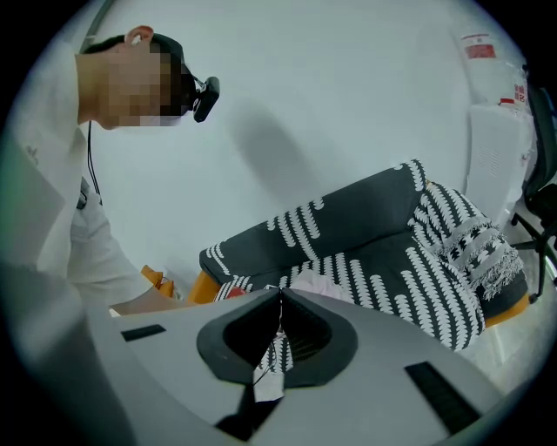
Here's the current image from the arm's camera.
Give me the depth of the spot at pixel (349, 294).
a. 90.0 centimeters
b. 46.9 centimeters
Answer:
b.
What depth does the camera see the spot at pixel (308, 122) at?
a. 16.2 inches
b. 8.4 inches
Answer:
a.
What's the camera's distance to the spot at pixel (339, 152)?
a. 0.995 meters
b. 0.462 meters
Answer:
b.
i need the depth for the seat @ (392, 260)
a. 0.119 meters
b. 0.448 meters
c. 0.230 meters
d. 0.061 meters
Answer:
b.
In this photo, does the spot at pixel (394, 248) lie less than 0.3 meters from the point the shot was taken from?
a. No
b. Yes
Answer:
a.
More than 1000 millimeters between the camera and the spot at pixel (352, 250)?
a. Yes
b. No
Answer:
b.
